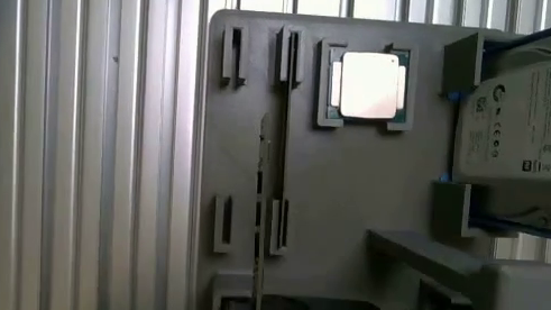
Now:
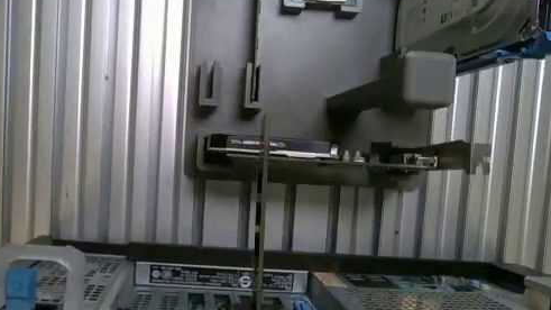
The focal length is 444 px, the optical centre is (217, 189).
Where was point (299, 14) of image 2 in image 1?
[335, 130]
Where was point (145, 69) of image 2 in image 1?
[149, 197]
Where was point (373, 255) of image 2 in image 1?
out of view
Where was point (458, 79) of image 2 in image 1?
hidden
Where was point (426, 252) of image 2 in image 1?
out of view
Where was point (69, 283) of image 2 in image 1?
out of view
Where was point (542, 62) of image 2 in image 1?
out of view
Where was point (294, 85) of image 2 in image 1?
[329, 216]
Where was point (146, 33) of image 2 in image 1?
[150, 154]
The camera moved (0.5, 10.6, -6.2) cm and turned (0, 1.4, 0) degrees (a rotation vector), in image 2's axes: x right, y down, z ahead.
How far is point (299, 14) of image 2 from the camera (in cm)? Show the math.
In image 1: (335, 130)
Lens distortion: small
With the camera's turn undone = (335, 130) rotated by (0, -1.4, 0) degrees = (323, 130)
Parallax in y = 130 - 14 = 116 px
Pixels from centre = 130 - 189 = -59 px
Depth = (focal length · move down - pixels from centre · move ahead) / parallax = (444 · 10.6 - (-59) · (-6.2)) / 116 = (4706.4 - 365.8) / 116 = 4340.6 / 116 = 37.4 cm
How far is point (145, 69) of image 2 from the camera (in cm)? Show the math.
In image 1: (149, 197)
Lens distortion: small
With the camera's turn undone = (149, 197) rotated by (0, -1.4, 0) degrees = (138, 197)
Parallax in y = 197 - 69 = 128 px
Pixels from centre = 197 - 189 = 8 px
Depth = (focal length · move down - pixels from centre · move ahead) / parallax = (444 · 10.6 - 8 · (-6.2)) / 128 = (4706.4 - (-49.6)) / 128 = 4756 / 128 = 37.2 cm
